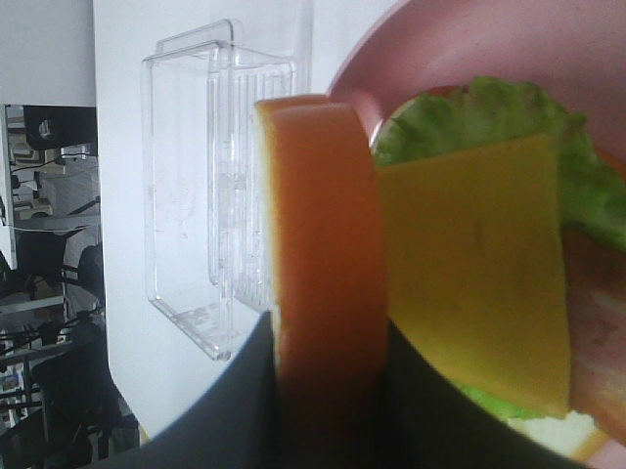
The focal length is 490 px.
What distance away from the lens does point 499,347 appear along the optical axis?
154 millimetres

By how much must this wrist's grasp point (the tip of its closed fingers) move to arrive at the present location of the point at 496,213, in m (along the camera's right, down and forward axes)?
(0.057, -0.032, 0.033)

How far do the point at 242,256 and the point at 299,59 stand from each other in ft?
0.493

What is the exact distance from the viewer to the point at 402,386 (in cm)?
8.2

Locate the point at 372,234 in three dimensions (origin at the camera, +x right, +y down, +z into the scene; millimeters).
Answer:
(11, 3, 88)

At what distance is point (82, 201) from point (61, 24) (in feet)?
11.959

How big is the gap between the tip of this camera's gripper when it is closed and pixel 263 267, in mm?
221

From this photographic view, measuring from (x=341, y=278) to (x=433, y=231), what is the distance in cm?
9.1

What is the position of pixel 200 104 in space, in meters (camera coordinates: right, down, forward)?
(-0.091, -0.091, 0.397)

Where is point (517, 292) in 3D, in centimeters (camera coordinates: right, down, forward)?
(6.2, 2.3, 14.8)

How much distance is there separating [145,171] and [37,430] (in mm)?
2154

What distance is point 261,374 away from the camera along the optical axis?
87mm

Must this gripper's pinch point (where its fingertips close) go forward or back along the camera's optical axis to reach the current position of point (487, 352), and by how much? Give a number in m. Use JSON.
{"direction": "forward", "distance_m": 0.037}

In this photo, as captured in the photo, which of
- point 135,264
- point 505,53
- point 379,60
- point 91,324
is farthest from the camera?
point 91,324

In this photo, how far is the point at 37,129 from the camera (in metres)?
1.371

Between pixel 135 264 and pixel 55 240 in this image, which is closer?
pixel 135 264

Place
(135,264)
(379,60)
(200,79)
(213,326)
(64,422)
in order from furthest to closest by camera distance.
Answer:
1. (64,422)
2. (135,264)
3. (200,79)
4. (213,326)
5. (379,60)

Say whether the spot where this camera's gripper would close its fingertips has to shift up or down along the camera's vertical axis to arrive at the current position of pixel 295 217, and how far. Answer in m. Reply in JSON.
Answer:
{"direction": "up", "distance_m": 0.031}

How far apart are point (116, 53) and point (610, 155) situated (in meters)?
0.558

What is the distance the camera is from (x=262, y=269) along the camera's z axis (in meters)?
0.340

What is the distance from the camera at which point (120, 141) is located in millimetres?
592

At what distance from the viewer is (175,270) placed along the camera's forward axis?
16.33 inches

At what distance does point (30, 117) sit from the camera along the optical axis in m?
1.366

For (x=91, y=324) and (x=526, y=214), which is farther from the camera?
(x=91, y=324)

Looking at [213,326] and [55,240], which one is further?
[55,240]

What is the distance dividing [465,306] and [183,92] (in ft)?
1.074

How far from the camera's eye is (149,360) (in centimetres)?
57.6
